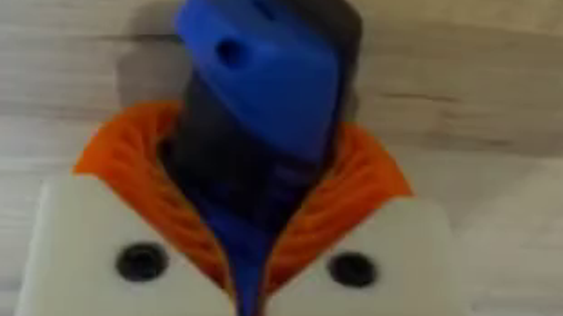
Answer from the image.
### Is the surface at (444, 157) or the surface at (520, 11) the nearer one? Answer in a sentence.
For the surface at (444, 157) versus the surface at (520, 11), closer to the camera is the surface at (520, 11).

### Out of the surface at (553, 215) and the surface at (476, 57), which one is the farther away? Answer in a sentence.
Between the surface at (476, 57) and the surface at (553, 215), the one that lies farther from the camera is the surface at (553, 215).

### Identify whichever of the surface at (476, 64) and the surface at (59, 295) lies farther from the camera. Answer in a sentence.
Of the surface at (476, 64) and the surface at (59, 295), the more remote from the camera is the surface at (476, 64).

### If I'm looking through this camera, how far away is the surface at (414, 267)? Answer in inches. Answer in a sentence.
The z-distance from the camera to the surface at (414, 267) is 5.7 inches.

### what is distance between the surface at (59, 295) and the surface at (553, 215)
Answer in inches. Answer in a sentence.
Going straight from the surface at (59, 295) to the surface at (553, 215) covers 7.0 inches.

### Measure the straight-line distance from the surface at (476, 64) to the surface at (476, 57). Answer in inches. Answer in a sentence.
In the real scene, the surface at (476, 64) and the surface at (476, 57) are separated by 0.1 inches, point to point.

